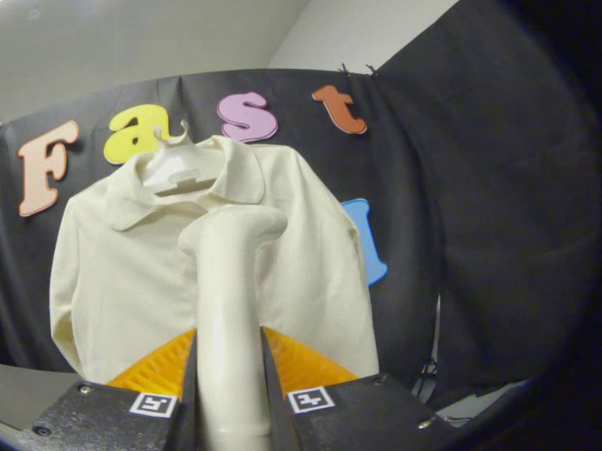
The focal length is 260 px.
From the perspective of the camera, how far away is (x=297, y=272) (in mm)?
336

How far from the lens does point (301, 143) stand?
2.723ft

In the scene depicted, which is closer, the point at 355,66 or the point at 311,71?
the point at 311,71

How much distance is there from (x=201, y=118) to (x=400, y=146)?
0.751 meters

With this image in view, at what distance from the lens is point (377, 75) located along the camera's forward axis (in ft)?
3.494

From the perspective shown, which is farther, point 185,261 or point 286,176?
point 286,176

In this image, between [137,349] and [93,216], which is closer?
[137,349]

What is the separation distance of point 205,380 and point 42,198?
0.811 m

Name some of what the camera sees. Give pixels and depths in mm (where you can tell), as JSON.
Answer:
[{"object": "cream plastic garment steamer", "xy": [227, 319], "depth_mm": 114}, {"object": "white plastic hanger", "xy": [178, 170]}, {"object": "cream long-sleeved collared shirt", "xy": [125, 281], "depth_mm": 251}]

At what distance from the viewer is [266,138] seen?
787mm

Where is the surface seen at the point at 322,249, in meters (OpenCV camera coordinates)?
(0.031, 0.038, 0.362)

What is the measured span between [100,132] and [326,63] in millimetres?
1562

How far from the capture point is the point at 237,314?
0.386 ft

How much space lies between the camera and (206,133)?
722mm

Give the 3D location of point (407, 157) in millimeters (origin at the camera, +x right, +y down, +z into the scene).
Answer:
(433, -292, 918)

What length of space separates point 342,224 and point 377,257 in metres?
0.434

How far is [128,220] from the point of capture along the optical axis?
0.879 feet

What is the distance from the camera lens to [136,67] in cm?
142.5
